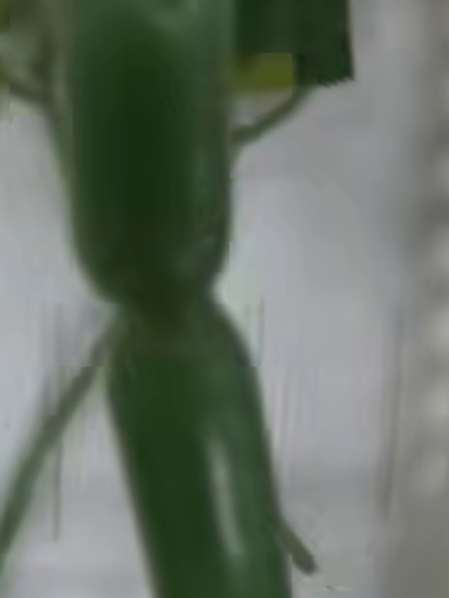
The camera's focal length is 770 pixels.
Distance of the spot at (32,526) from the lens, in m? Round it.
0.25
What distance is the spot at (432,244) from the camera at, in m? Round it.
0.24
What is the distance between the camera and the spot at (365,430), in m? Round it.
0.25
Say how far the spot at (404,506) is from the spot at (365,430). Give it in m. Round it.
0.03
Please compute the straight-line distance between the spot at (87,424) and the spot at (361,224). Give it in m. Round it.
0.10
